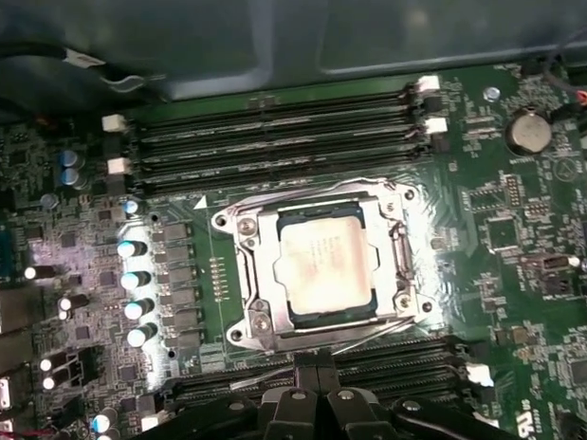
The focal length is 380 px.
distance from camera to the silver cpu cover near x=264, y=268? 17.8 cm
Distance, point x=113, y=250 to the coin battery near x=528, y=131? 21.4 cm
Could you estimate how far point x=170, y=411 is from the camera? 16.6 cm
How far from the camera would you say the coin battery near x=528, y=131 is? 18.8 cm
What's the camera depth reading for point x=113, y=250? 18.1 cm
